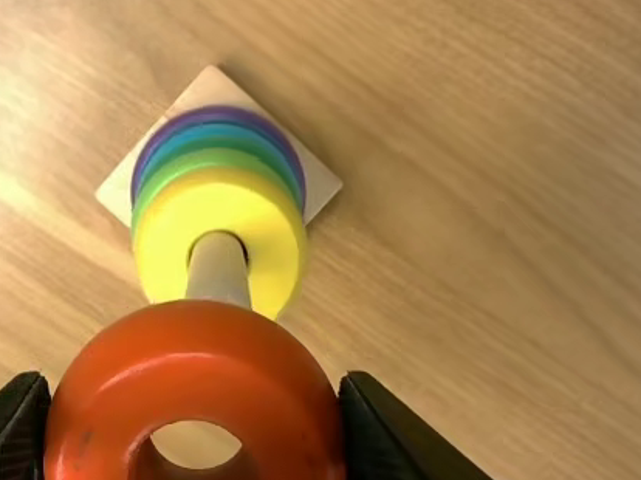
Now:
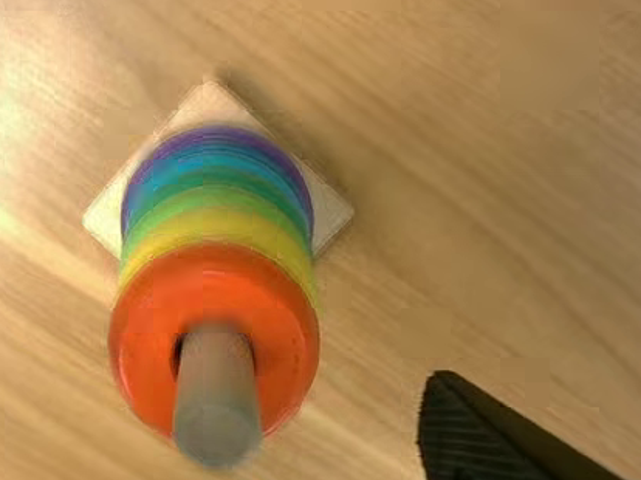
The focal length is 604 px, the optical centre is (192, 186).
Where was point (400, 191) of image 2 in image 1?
[386, 168]
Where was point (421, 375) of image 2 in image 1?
[406, 339]
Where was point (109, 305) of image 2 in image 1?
[121, 275]
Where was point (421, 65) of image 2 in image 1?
[404, 53]
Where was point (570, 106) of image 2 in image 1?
[541, 89]
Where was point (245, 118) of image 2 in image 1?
[242, 99]
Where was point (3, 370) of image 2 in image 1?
[22, 337]
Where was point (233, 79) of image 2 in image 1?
[231, 66]
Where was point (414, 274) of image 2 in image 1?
[400, 245]
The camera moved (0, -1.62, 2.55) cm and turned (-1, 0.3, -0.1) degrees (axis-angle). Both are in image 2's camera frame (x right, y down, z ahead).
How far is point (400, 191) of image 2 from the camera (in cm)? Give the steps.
Match in image 1: (386, 168)
Lens distortion: small
Corrected for the turn = (386, 168) rotated by (1, -0.3, 0.1) degrees = (383, 158)
Shift in y = 158 − 191 = -33 px
Pixels from centre = 158 − 186 = -28 px
Depth = (focal length × move down − pixels from centre × move ahead) ÷ shift = (604 × (-1.62) − (-28) × 2.55) ÷ (-33) = (-978.48 − (-71.4)) ÷ (-33) = -907.08 ÷ (-33) = 27.5 cm
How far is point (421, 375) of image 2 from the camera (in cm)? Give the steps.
Match in image 1: (406, 339)
Lens distortion: small
Corrected for the turn = (406, 339) rotated by (1, -0.3, 0.1) degrees = (401, 328)
Shift in y = 328 − 375 = -47 px
Pixels from centre = 328 − 186 = 142 px
Depth = (focal length × move down − pixels from centre × move ahead) ÷ shift = (604 × (-1.62) − 142 × 2.55) ÷ (-47) = (-978.48 − 362.1) ÷ (-47) = -1340.58 ÷ (-47) = 28.5 cm
